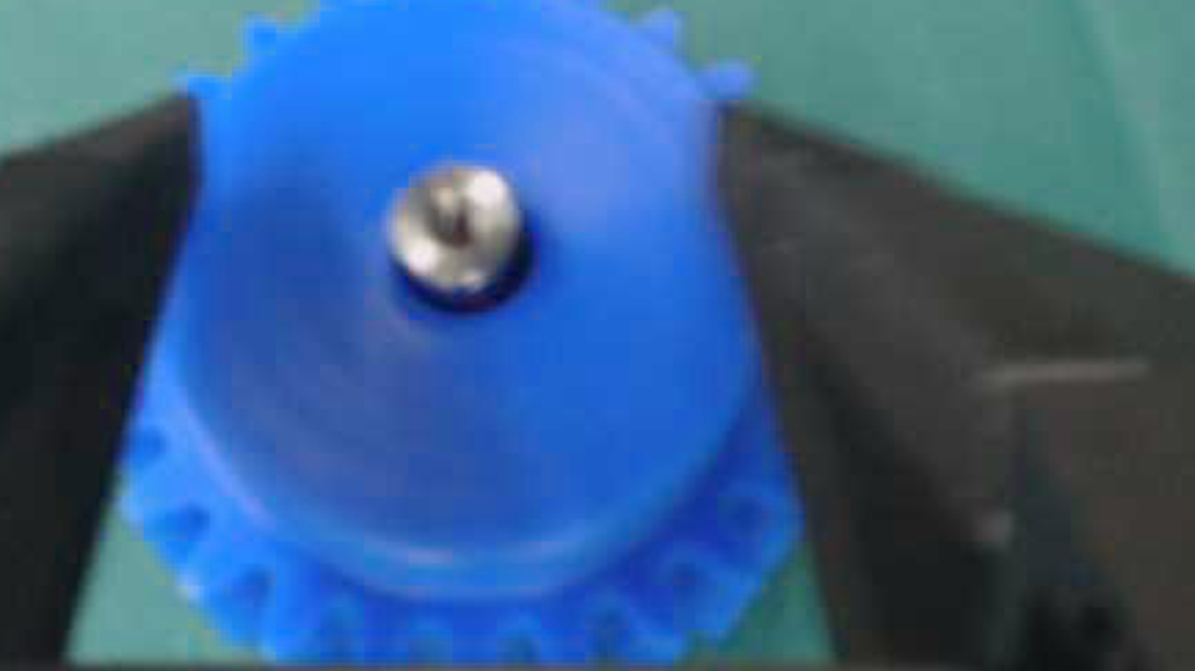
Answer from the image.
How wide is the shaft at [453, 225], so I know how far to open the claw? 1.3 centimetres.
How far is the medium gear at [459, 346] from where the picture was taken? 16.5 centimetres.
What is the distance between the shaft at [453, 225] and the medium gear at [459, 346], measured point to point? 1.1 centimetres.
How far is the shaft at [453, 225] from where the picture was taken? 16.6 centimetres.
